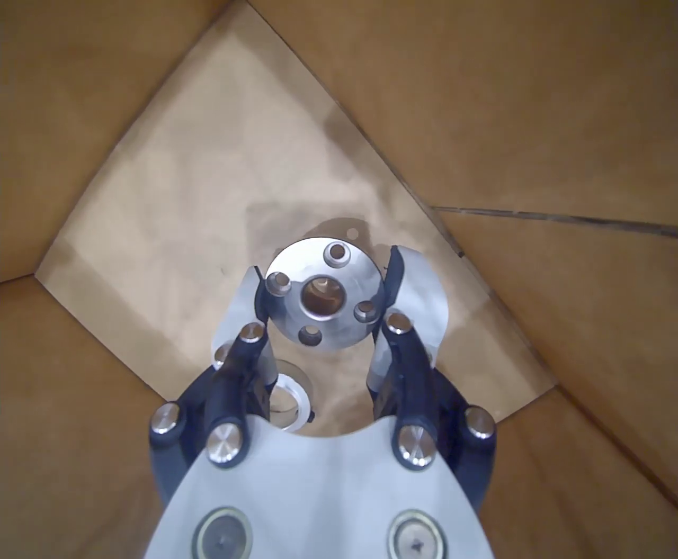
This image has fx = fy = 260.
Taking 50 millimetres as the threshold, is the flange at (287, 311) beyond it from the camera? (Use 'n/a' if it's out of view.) Yep.
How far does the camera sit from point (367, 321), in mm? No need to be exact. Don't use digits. One hundred eleven millimetres.
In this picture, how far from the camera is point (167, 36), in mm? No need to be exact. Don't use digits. Ninety-five millimetres.
